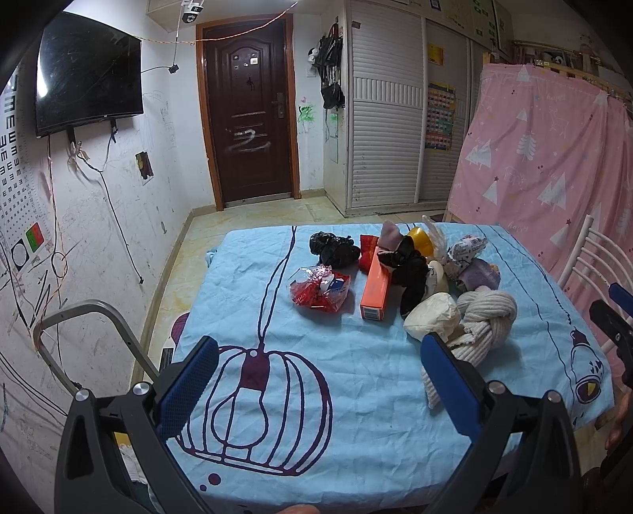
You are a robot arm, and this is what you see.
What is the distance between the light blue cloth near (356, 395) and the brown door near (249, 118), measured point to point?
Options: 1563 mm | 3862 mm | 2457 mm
2457 mm
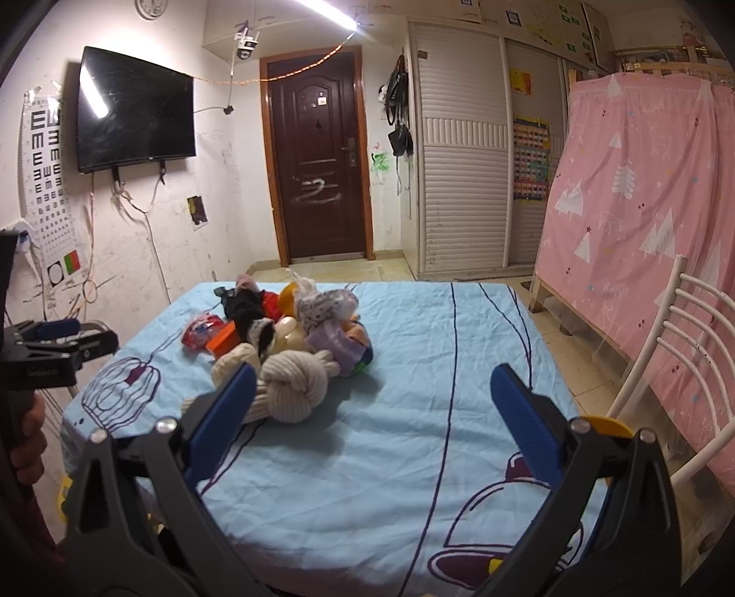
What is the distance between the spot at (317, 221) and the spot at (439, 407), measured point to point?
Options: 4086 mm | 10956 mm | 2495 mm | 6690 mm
2495 mm
